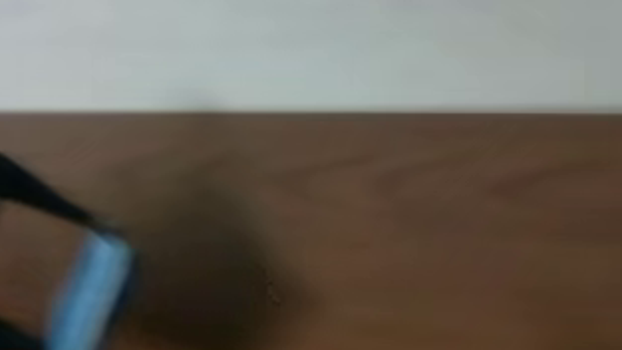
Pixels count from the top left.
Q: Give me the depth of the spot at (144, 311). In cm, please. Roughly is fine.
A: 53 cm
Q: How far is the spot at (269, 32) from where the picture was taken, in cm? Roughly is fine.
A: 63 cm
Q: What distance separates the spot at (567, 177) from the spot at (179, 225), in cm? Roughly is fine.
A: 34 cm
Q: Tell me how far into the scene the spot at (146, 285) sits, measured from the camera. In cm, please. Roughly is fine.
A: 56 cm
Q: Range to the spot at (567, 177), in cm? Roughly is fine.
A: 49 cm
